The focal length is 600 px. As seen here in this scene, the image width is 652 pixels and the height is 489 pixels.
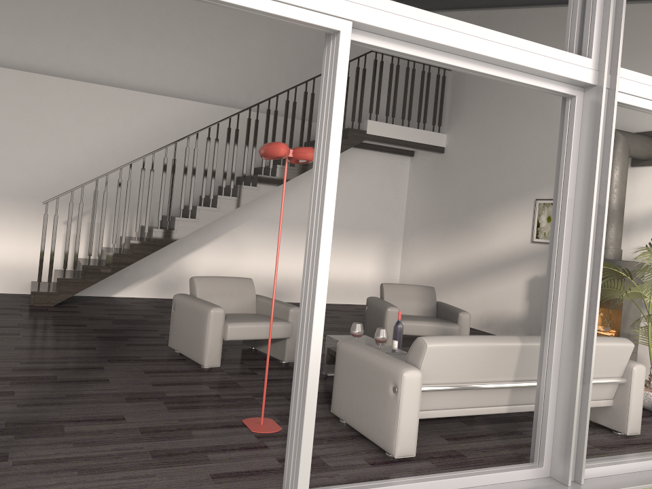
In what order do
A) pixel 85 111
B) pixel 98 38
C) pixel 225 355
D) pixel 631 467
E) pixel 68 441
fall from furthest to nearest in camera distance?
pixel 98 38 > pixel 85 111 > pixel 225 355 > pixel 631 467 > pixel 68 441

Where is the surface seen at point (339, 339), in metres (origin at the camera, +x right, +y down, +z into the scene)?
(0.12, 0.81, 5.17)

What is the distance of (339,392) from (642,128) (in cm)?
488

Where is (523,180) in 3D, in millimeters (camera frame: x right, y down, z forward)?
(2714, -884, 8263)

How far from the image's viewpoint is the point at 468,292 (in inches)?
360

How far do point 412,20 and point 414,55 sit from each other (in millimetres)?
173

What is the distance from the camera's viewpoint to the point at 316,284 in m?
2.64

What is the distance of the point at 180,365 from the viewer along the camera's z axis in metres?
5.19

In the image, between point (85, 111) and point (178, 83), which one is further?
point (178, 83)

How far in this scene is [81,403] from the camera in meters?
3.97

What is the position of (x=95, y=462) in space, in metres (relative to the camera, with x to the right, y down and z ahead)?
(-1.17, 1.11, 3.11)

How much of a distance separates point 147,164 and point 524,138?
5.40 m

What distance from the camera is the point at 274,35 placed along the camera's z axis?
34.6ft

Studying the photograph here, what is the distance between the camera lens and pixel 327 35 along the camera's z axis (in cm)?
272

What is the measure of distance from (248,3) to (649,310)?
440 centimetres

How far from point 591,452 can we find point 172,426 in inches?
106

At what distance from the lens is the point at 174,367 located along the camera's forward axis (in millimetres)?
5126

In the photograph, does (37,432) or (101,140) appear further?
(101,140)

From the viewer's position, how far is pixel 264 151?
3717 millimetres

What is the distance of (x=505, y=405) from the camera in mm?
3975

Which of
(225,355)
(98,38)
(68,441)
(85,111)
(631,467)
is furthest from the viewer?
(98,38)

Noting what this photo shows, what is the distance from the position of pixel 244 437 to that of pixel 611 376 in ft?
8.56

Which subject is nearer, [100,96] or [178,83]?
[100,96]
